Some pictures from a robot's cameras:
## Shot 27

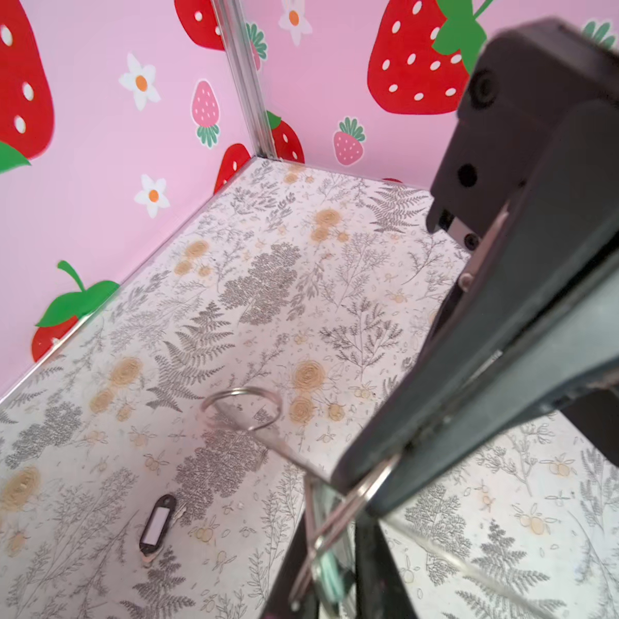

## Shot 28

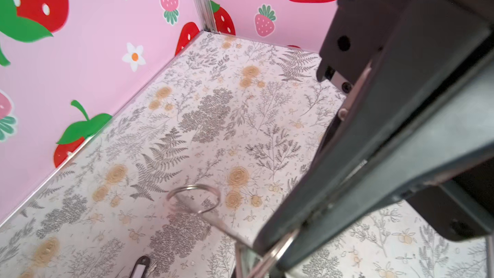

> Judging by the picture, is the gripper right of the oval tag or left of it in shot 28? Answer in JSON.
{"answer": "right"}
